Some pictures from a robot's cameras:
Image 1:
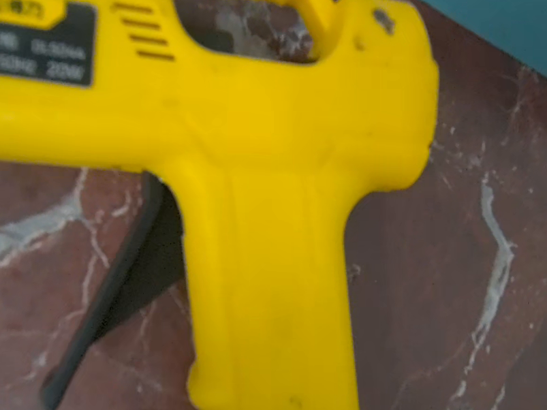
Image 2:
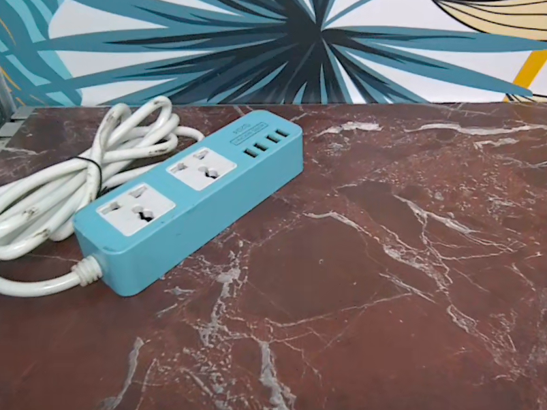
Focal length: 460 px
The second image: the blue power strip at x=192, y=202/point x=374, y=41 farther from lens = Point x=374, y=41
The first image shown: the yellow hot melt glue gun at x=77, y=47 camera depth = 0.071 metres
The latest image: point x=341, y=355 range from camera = 0.229 metres
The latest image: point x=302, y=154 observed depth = 0.331 metres
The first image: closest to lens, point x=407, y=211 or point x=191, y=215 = Point x=191, y=215
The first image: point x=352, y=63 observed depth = 0.082 metres
